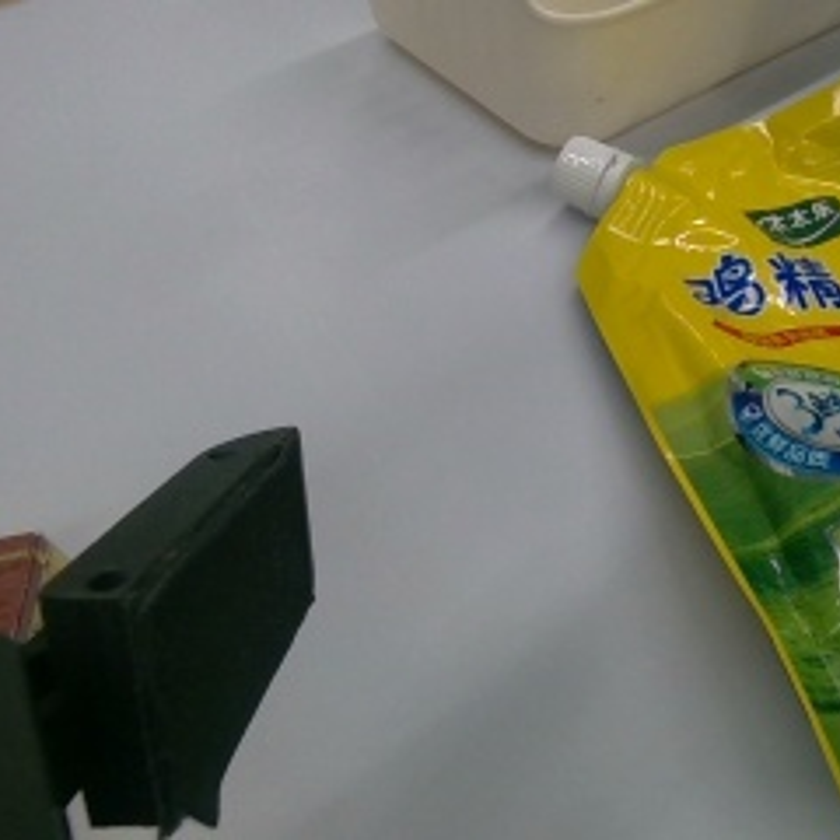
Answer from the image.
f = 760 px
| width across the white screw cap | 2.2 cm. |
